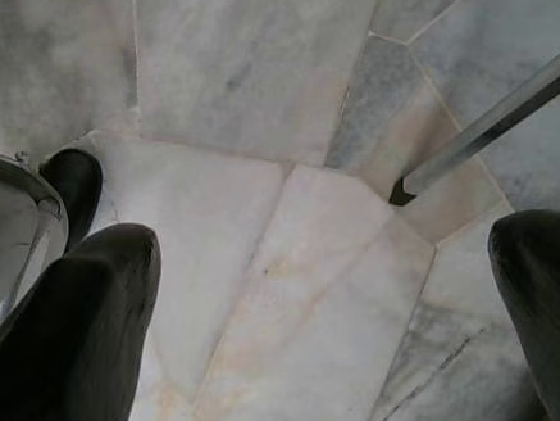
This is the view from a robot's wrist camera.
| depth reading for point x=437, y=51 (cm) | 65.3 |
| more distant of point x=296, y=236 / point x=537, y=268 | point x=296, y=236 |
| estimated depth of point x=268, y=41 (cm) | 60.5 |
| point x=432, y=127 camera depth (cm) | 67.2 |
| point x=227, y=321 distance from viewpoint (cm) | 66.8 |
| estimated depth of point x=368, y=335 (cm) | 72.3 |
